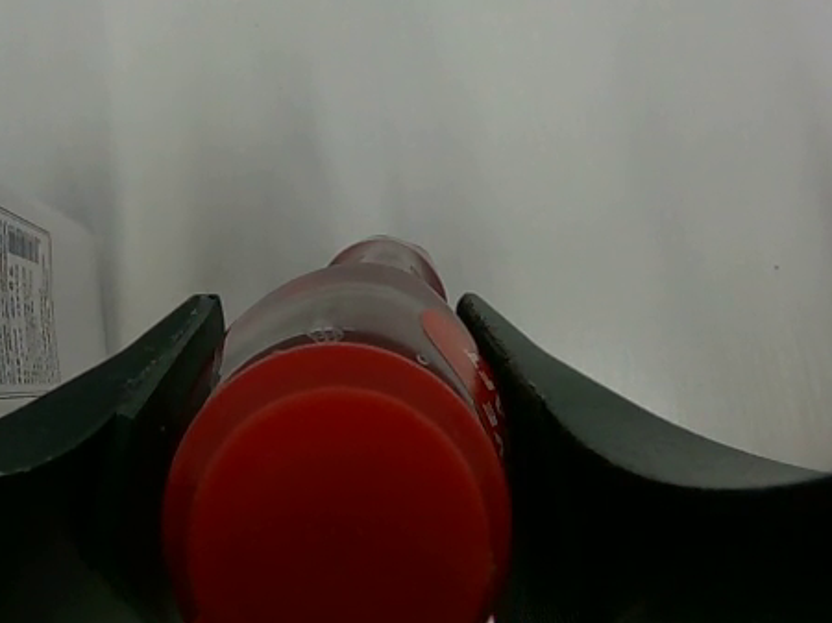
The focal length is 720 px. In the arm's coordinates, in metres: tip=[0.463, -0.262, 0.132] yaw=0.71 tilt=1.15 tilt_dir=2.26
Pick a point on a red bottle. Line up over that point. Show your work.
Red bottle: pixel (339, 496)
Where the gripper would land: (333, 314)
Error right in the picture ~ -0.001 m
Error up in the picture ~ -0.029 m
Picture right, in the arm's axes = (cos(yaw), sin(yaw)) = (cos(0.71), sin(0.71)) = (0.758, 0.652)
Picture up, in the arm's axes = (-sin(yaw), cos(yaw)) = (-0.652, 0.758)
Move = error right * picture right + error up * picture up = -0.001 * (0.758, 0.652) + (-0.029) * (-0.652, 0.758) = (0.018, -0.023) m
New position = tip + move = (0.463, -0.262) + (0.018, -0.023) = (0.481, -0.285) m
Length of the move = sqrt(0.018**2 + (-0.023)**2) = 0.029 m
Already lined up (within 0.02 m)? 0.029 >= 0.02, so no
